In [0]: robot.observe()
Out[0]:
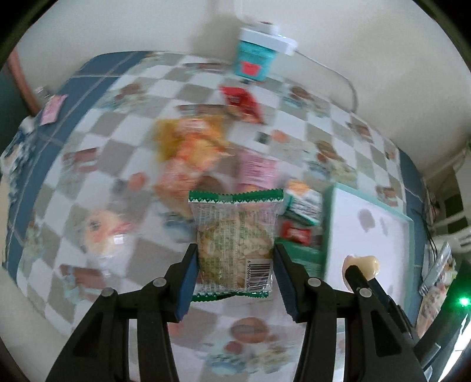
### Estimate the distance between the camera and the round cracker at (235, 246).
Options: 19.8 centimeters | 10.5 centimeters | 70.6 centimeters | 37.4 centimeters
10.5 centimeters

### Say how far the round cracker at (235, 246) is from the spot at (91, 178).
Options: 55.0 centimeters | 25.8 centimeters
25.8 centimeters

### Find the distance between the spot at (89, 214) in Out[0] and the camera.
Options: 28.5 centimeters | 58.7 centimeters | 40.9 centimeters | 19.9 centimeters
19.9 centimeters

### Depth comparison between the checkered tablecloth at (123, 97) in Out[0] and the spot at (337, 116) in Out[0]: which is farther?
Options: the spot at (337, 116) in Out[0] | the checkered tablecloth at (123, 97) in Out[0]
the spot at (337, 116) in Out[0]

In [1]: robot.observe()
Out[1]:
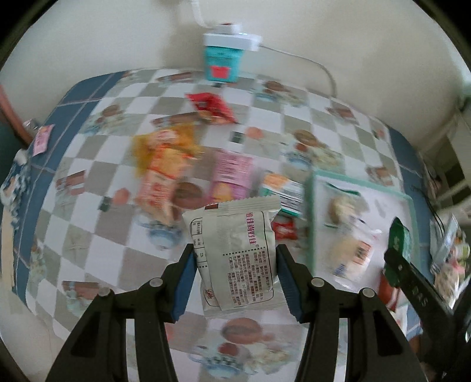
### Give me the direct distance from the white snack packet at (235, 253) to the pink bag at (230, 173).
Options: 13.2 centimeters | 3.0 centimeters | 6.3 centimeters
13.2 centimeters

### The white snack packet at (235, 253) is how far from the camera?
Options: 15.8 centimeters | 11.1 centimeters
11.1 centimeters

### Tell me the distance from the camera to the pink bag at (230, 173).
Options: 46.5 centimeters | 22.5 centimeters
22.5 centimeters

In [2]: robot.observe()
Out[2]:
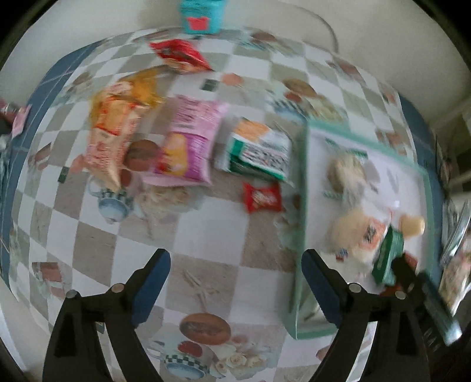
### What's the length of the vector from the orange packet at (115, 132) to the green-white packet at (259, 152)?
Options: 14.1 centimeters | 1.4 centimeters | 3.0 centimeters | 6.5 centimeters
14.1 centimeters

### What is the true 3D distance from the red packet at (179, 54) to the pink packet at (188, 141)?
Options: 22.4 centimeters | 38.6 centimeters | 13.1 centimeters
13.1 centimeters

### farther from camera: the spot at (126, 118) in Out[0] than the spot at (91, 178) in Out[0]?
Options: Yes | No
Yes

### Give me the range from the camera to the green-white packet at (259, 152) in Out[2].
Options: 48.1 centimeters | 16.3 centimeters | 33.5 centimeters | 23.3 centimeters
16.3 centimeters

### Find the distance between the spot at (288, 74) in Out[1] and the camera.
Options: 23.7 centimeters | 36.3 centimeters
36.3 centimeters

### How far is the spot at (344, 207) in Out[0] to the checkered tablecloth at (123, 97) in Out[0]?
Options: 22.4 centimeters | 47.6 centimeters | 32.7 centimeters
47.6 centimeters

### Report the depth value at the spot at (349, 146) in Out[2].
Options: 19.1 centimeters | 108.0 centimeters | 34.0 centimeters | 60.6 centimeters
19.1 centimeters

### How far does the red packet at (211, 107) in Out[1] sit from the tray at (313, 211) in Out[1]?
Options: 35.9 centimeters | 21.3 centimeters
21.3 centimeters

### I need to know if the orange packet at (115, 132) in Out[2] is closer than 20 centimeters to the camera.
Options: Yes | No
Yes

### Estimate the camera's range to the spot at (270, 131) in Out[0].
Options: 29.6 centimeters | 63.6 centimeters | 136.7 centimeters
29.6 centimeters

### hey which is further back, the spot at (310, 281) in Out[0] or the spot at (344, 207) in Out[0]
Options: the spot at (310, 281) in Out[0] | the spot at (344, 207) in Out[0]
the spot at (344, 207) in Out[0]

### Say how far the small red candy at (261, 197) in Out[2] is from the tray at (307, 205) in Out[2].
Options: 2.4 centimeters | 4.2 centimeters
4.2 centimeters

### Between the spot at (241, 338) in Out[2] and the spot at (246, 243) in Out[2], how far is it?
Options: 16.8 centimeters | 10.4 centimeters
10.4 centimeters

